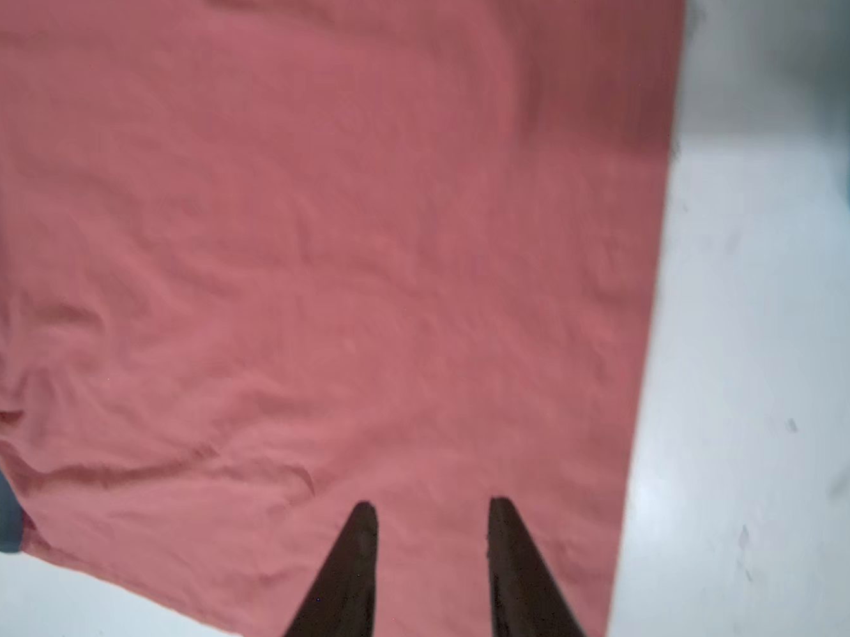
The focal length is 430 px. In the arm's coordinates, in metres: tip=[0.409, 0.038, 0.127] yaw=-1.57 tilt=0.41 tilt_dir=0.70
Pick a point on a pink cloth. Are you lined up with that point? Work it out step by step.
Pink cloth: pixel (248, 172)
Going straight down, the gripper lands at: (489, 354)
Error right in the image ≈ -0.130 m
Error up in the image ≈ 0.082 m
Image right, in the arm's axes = (cos(yaw), sin(yaw)) = (cos(-1.57), sin(-1.57)) = (0.001, -1.000)
Image up, in the arm's axes = (-sin(yaw), cos(yaw)) = (1.000, 0.001)
Move = error right × image right + error up × image up = -0.130 × (0.001, -1.000) + 0.082 × (1.000, 0.001) = (0.082, 0.130) m
Goal = tip + move = (0.409, 0.038) + (0.082, 0.130) = (0.491, 0.168) m
Distance to move = √(0.082² + 0.130²) = 0.154 m
Lined up (within 0.02 m)? 0.154 ≥ 0.02, so no
